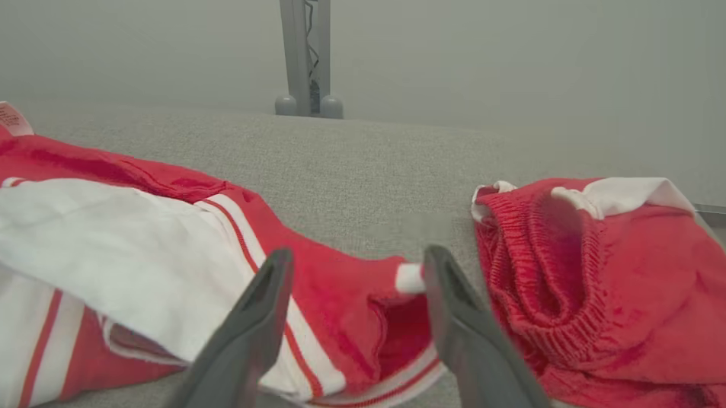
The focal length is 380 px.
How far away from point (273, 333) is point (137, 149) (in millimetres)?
270

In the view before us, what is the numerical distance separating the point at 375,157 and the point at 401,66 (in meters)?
0.342

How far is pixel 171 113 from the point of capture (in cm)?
34.8

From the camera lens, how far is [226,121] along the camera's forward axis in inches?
13.41

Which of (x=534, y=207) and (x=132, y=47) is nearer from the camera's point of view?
(x=534, y=207)

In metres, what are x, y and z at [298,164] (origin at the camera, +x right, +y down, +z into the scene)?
(-0.050, -0.030, 0.290)

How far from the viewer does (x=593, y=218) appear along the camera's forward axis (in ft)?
0.585

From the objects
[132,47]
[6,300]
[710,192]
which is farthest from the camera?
[710,192]

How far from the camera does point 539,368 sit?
6.66 inches

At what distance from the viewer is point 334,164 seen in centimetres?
29.6

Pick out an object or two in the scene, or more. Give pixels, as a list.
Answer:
- garment (55, 224)

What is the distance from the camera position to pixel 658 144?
2.191 ft

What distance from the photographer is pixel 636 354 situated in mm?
164

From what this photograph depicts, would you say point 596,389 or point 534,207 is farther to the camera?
point 534,207

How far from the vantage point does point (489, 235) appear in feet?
0.756

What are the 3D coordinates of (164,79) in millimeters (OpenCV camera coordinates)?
(-320, -200, 604)

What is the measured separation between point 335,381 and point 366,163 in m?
0.191

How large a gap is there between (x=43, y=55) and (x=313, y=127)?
53.7cm
